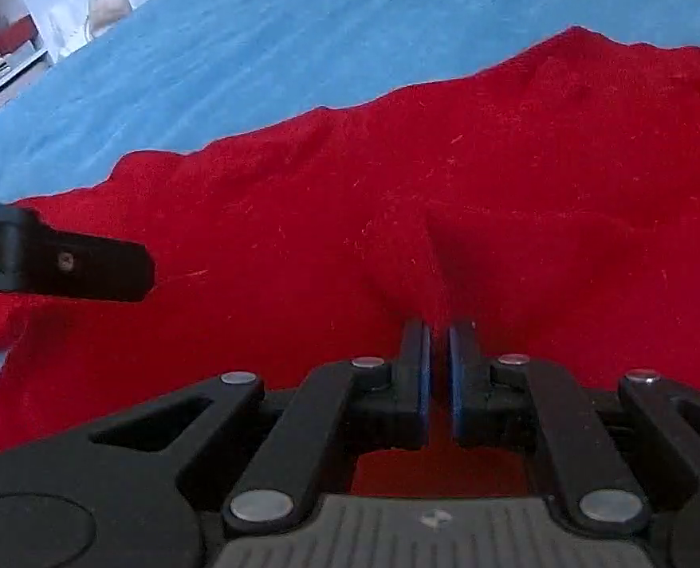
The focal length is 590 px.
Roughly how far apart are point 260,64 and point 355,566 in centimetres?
35.3

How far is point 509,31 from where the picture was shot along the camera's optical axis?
0.280 meters

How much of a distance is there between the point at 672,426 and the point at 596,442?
0.011 metres

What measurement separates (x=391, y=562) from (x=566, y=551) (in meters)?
0.018

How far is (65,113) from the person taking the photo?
1.441 feet

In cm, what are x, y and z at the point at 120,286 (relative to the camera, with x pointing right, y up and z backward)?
(-7.4, -0.2, -18.3)

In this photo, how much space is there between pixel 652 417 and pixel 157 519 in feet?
0.209

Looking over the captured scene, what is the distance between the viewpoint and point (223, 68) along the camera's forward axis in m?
0.379

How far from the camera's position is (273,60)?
1.174 ft

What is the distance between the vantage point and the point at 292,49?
36.4cm

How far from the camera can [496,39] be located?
0.907 ft

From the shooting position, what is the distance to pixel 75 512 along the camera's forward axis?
0.194 feet

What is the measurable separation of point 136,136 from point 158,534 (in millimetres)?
323

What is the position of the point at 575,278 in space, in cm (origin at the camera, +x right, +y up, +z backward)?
(5.8, 0.1, -14.6)

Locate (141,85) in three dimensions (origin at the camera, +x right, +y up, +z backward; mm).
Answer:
(-165, 147, -421)

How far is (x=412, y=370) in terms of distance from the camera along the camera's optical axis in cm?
10.3

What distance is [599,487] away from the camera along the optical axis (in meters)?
0.061

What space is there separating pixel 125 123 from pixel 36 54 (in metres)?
0.917
